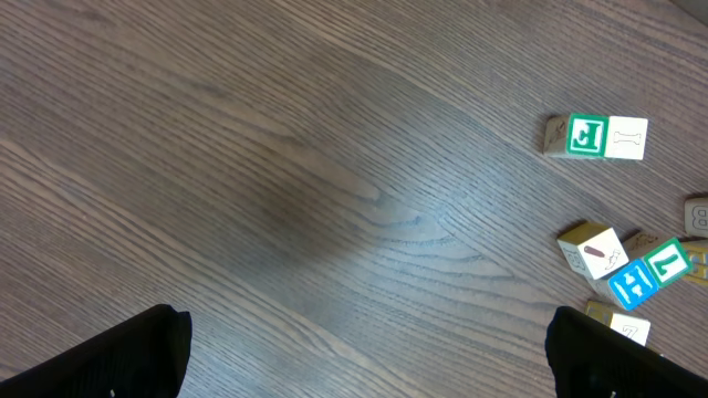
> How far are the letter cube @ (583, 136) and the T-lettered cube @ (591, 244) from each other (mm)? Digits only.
82
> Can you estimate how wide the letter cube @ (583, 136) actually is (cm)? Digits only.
3.0
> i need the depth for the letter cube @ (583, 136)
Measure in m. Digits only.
0.263
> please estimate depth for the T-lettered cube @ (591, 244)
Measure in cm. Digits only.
27.0
